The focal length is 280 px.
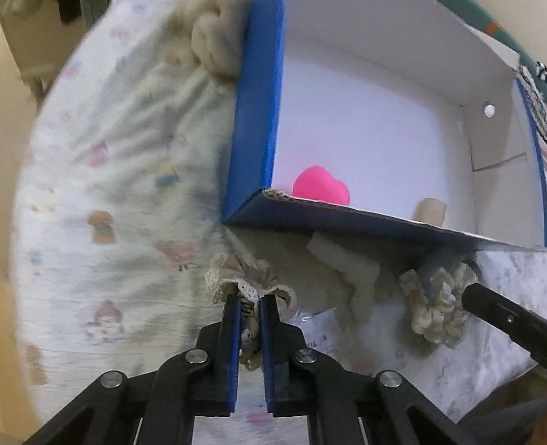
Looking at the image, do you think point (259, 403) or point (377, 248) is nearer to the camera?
point (259, 403)

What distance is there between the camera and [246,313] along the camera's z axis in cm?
11.7

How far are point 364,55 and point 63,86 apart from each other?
1.114ft

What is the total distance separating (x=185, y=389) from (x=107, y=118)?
236 mm

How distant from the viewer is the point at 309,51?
261 mm

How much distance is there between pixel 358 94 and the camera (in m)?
0.270

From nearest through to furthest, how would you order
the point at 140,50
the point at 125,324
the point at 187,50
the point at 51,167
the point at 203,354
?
the point at 203,354 < the point at 125,324 < the point at 51,167 < the point at 140,50 < the point at 187,50

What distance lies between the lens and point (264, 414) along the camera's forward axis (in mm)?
157

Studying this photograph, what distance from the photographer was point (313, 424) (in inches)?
2.20

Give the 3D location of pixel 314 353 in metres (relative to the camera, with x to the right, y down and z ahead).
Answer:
(0.014, 0.041, 0.079)

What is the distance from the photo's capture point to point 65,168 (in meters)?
0.183

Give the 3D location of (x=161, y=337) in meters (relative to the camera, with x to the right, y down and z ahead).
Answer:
(-0.074, 0.077, 0.164)

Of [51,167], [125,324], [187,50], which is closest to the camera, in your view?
[125,324]

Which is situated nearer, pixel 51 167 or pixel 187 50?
pixel 51 167

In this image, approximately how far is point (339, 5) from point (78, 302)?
340mm

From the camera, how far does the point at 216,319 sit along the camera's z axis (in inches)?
6.94

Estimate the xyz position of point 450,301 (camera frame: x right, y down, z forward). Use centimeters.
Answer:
(11.7, 5.0, 14.9)

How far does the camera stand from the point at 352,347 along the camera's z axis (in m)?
0.198

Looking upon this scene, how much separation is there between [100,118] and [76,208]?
92mm

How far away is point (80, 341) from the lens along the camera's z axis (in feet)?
0.446

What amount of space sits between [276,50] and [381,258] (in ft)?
0.638

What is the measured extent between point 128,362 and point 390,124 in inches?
13.02

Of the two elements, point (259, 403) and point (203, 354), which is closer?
point (203, 354)
